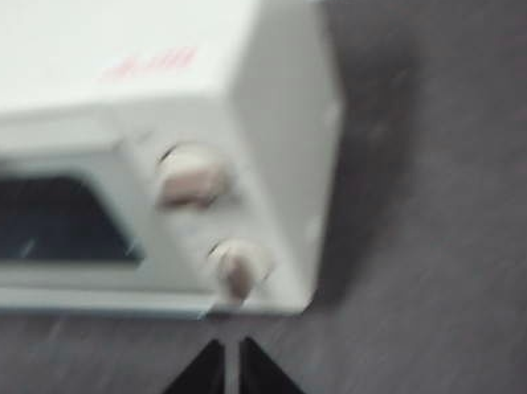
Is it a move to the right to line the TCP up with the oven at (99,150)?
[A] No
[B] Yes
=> [A]
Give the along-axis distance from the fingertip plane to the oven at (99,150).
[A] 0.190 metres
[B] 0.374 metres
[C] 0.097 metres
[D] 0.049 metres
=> [A]
